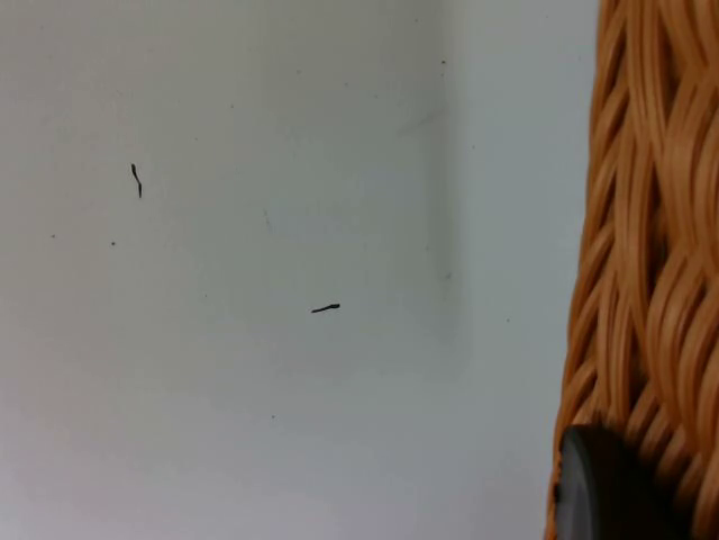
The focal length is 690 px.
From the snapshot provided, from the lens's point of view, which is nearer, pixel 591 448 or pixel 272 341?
pixel 591 448

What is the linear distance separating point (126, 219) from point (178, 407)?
8.6 cm

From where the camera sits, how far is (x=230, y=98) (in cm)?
29.0

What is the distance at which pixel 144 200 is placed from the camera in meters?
0.286

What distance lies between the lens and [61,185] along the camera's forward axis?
0.273 m

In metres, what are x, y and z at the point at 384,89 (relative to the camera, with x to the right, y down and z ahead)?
(0.010, -0.089, 0.318)

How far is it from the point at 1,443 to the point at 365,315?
16.5 cm

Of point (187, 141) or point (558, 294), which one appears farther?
point (558, 294)

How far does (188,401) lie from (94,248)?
3.11 inches

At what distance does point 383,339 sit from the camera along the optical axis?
1.129 ft

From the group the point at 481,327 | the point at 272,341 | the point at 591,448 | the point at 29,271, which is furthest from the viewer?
the point at 481,327

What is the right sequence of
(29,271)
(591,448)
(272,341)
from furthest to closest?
(272,341) → (29,271) → (591,448)

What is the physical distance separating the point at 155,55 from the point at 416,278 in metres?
0.156

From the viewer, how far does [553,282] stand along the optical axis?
0.379 meters

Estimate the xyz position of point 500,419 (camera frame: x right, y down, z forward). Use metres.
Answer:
(0.076, 0.076, 0.383)

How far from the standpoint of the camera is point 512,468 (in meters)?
0.394

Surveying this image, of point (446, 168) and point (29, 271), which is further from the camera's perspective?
point (446, 168)

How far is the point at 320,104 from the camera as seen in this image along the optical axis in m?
0.306

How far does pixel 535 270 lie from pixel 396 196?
0.310 feet

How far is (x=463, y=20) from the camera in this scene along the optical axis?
327mm

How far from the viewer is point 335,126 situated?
0.311m

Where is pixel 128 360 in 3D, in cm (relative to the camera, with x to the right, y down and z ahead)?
(-10.1, 3.3, 29.6)

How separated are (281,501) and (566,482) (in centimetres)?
24.3
